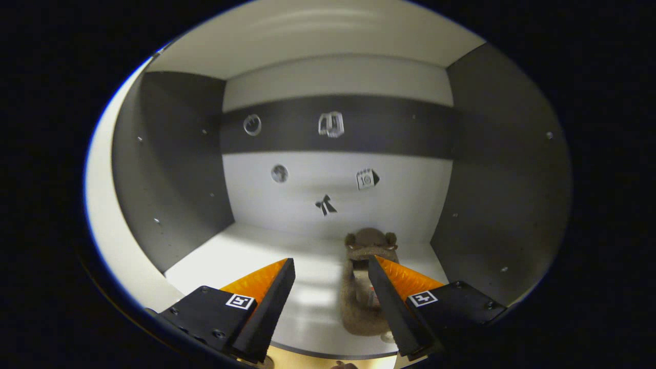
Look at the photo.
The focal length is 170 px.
[INFO] the spot at x=241, y=185 z distance from camera (mm): 347
[INFO] the spot at x=431, y=274 distance from viewpoint (mm): 216
[INFO] measured depth of the spot at x=410, y=200 (mm): 288
[INFO] deeper of the spot at x=335, y=232 and the spot at x=460, y=234: spot at x=335, y=232
[INFO] the spot at x=329, y=216 observed depth (mm): 332
[INFO] the spot at x=202, y=227 camera depth (mm): 276
